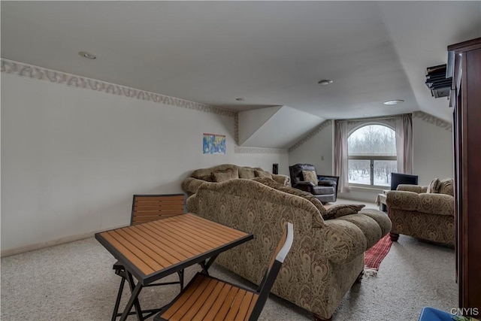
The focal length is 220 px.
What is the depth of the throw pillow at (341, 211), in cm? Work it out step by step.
Edges: (323, 214), (364, 207)
Physical span ≈ 34.2 cm
Span in pixels = √((364 - 323)² + (214 - 207)²) = 42 px
Distance = focal length × physical span / span in pixels = 220 × 34.2 / 42 = 179.1 cm
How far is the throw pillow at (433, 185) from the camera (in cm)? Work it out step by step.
Edges: (434, 178), (434, 193)
Physical span ≈ 20.3 cm
Span in pixels = 193 - 178 = 15 px
Distance = focal length × physical span / span in pixels = 220 × 20.3 / 15 = 297.7 cm
